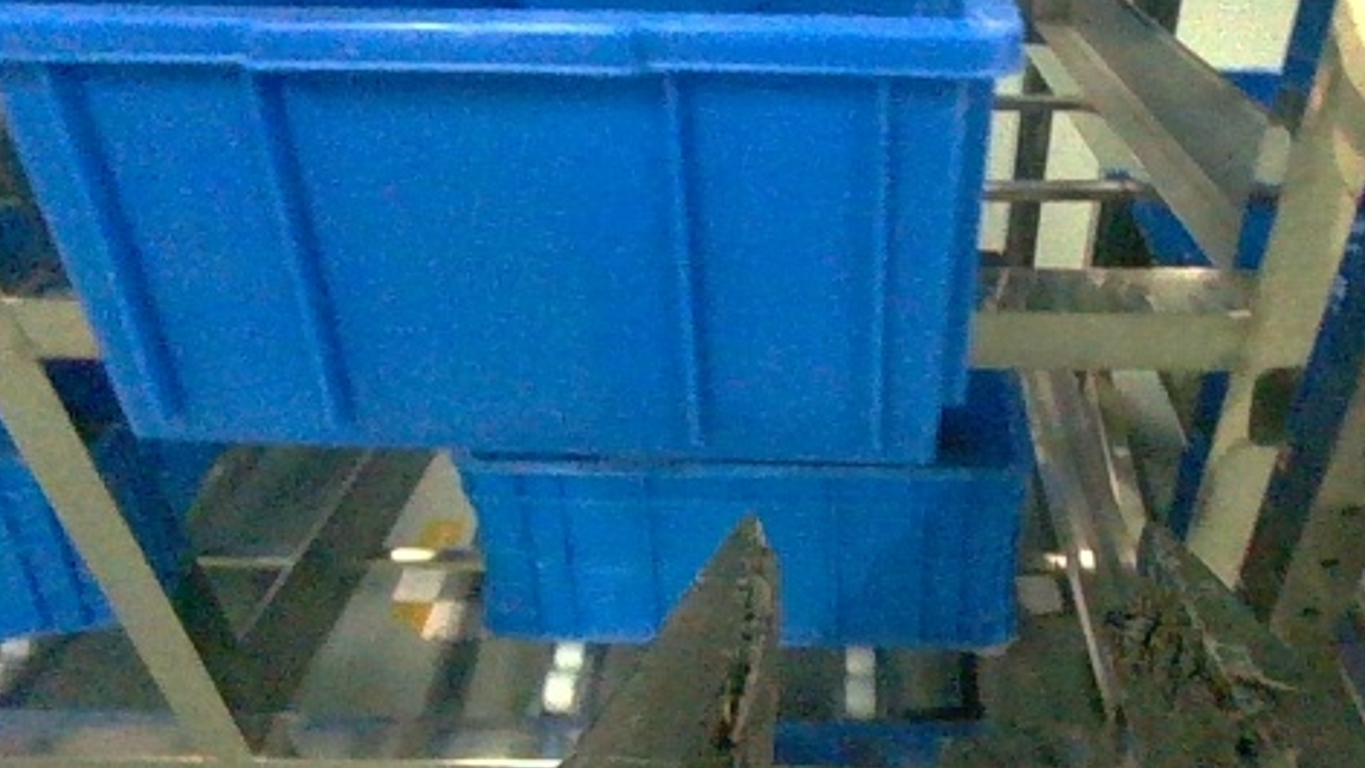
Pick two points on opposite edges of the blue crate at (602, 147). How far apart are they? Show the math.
Physical size ≈ 31.8 cm
Endpoints: (18, 147), (983, 147)
Size in the image = 983 − 18 = 965 px
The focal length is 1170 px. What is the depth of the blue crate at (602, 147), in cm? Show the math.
Depth = focal length × physical size ÷ size in the image = 1170 × 31.8 ÷ 965 = 38.6 cm
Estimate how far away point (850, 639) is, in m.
0.902
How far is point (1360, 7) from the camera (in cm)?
48.8
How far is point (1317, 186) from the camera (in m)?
0.541
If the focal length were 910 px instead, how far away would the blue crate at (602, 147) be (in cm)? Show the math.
Depth = focal length × physical size ÷ size in the image = 910 × 31.8 ÷ 965 = 30.0 cm
